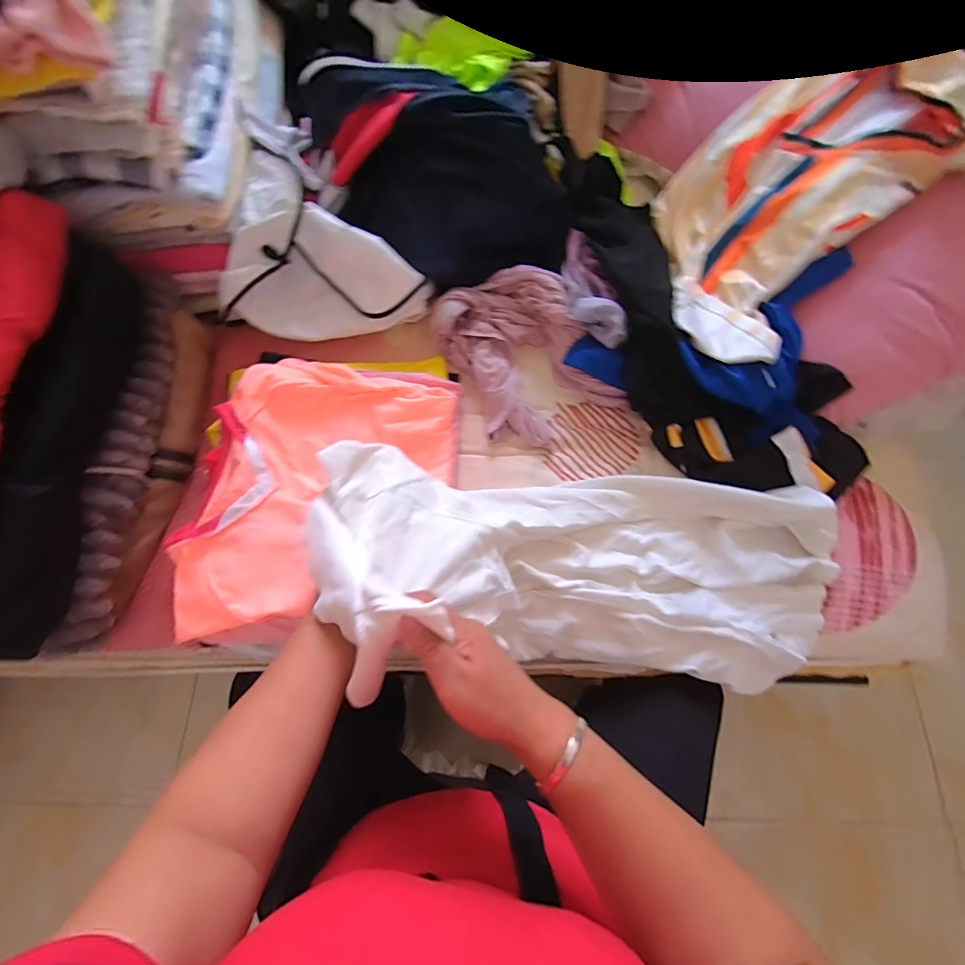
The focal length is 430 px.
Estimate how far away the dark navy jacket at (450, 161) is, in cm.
62.3
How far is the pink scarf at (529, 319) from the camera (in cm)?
60.5
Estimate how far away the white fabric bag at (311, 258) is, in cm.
59.7
